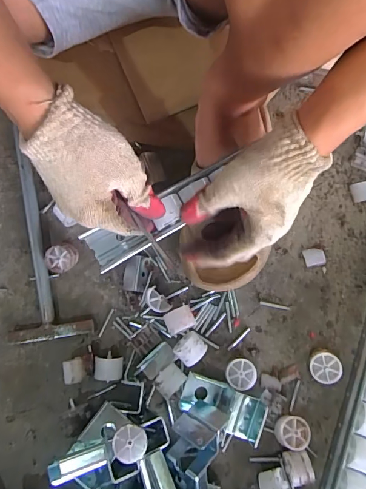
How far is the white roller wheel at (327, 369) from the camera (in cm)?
44.6
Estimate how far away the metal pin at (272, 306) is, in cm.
46.7
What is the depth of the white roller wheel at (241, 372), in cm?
44.7
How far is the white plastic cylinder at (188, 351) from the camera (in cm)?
44.9
